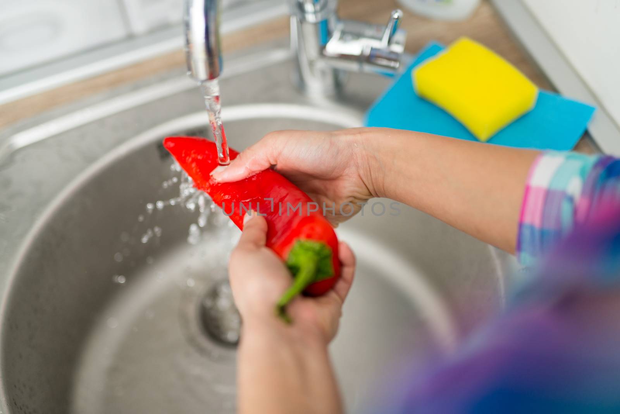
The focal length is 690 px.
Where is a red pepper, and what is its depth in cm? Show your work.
Location: (278, 211)
Edges: (178, 136), (337, 278)
Size in pixels = √((337 − 178)² + (278 − 136)²) = 213 px
Actual size ≈ 17.4 cm
Distance = focal length × actual size ÷ size in pixels = 690 × 17.4 ÷ 213 = 56.4 cm
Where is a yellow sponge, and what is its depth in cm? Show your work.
Location: (476, 87)
Edges: (418, 66), (530, 109)
Size in pixels = √((530 − 418)² + (109 − 66)²) = 120 px
Actual size ≈ 11.4 cm
Distance = focal length × actual size ÷ size in pixels = 690 × 11.4 ÷ 120 = 65.5 cm
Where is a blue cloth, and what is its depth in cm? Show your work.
Location: (521, 133)
Edges: (374, 103), (584, 129)
Size in pixels = √((584 − 374)² + (129 − 103)²) = 212 px
Actual size ≈ 20.7 cm
Distance = focal length × actual size ÷ size in pixels = 690 × 20.7 ÷ 212 = 67.4 cm
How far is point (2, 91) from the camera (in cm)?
73.0
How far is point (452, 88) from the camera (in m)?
0.66
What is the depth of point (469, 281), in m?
0.67
